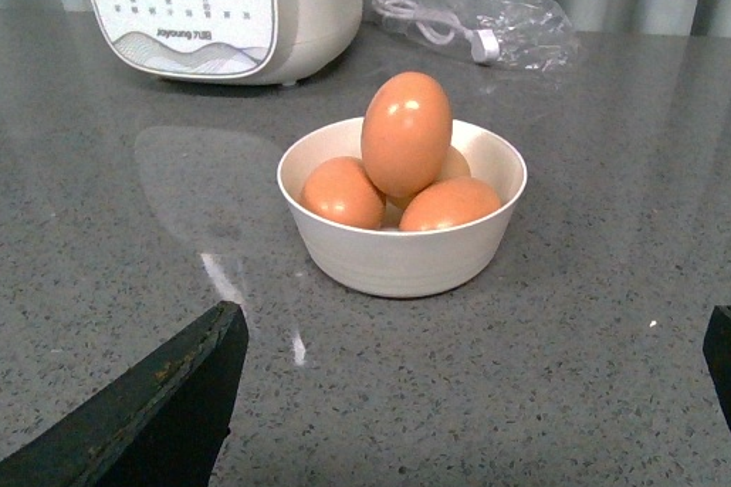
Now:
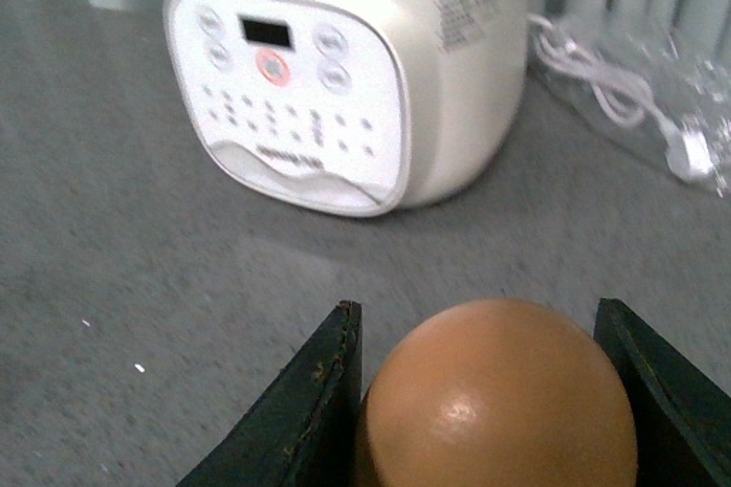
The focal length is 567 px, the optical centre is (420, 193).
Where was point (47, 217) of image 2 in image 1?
out of view
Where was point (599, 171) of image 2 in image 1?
[424, 66]
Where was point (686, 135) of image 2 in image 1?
[480, 32]
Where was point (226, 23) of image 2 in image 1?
out of view
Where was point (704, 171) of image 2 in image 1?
[493, 50]
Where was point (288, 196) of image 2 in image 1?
[183, 73]
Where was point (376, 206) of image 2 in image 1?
[255, 66]
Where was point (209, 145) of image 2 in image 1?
[113, 40]
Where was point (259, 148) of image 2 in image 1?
[157, 31]
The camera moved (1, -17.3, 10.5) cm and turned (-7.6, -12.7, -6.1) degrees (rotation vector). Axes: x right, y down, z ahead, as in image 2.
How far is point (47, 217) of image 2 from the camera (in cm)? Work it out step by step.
Same point in image 1: out of view, so can't triangulate
Depth ≈ 38.6 cm
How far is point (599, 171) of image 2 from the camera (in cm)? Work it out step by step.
Same point in image 1: (424, 66)
Lens distortion: small
Without the rotation = (424, 66) rotated by (7.6, 12.7, 6.1) degrees = (574, -13)
Parallax in y = -13 − 171 = -184 px
Pixels from centre = -13 − 193 = -206 px
Depth = (focal length × move down − pixels from centre × move ahead) ÷ parallax = (567 × (-17.3) − (-206) × 10.5) ÷ (-184) = (-9809.1 − (-2163)) ÷ (-184) = -7646.1 ÷ (-184) = 41.6 cm
